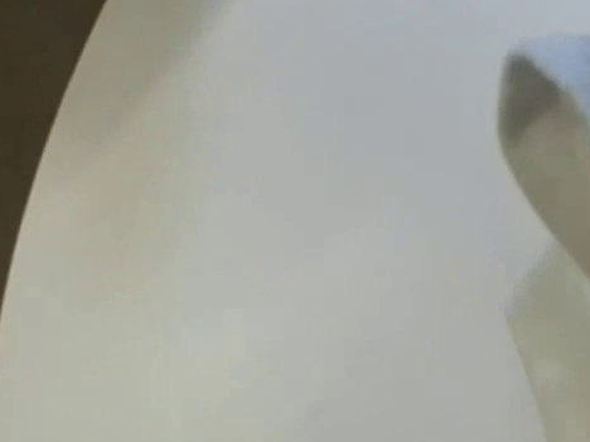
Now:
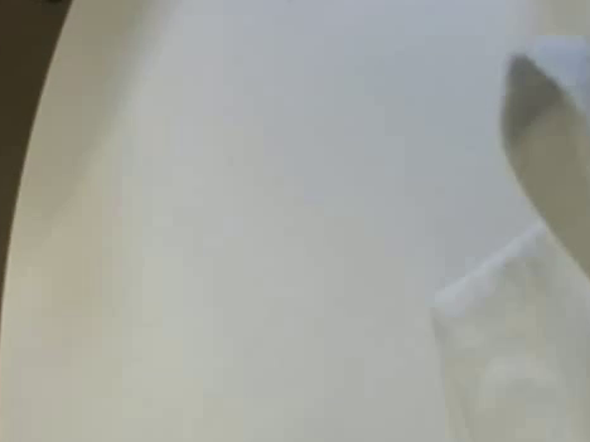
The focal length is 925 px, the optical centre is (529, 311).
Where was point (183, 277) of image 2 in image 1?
[254, 223]
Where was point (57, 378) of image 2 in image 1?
[80, 318]
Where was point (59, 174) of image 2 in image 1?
[114, 97]
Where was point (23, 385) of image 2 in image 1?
[35, 323]
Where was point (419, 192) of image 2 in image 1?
hidden
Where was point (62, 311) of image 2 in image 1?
[97, 246]
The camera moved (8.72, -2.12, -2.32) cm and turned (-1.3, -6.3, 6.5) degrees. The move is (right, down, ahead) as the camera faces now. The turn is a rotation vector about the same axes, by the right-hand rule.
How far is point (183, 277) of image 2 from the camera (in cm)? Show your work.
In image 1: (254, 223)
Lens distortion: small
Without the rotation = (254, 223) rotated by (1.3, 6.3, -6.5) degrees = (352, 230)
Parallax in x = 352 - 183 = 169 px
Pixels from centre = 352 - 529 = -177 px
Depth = (focal length · move right - pixels from centre · move ahead) / parallax = (925 · 8.72 - (-177) · (-2.32)) / 169 = (8066 - 410.64) / 169 = 7655.36 / 169 = 45.3 cm
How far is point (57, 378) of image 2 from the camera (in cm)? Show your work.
In image 1: (80, 318)
Lens distortion: small
Without the rotation = (80, 318) rotated by (1.3, 6.3, -6.5) degrees = (202, 340)
Parallax in x = 202 - 57 = 145 px
Pixels from centre = 202 - 529 = -327 px
Depth = (focal length · move right - pixels from centre · move ahead) / parallax = (925 · 8.72 - (-327) · (-2.32)) / 145 = (8066 - 758.64) / 145 = 7307.36 / 145 = 50.4 cm
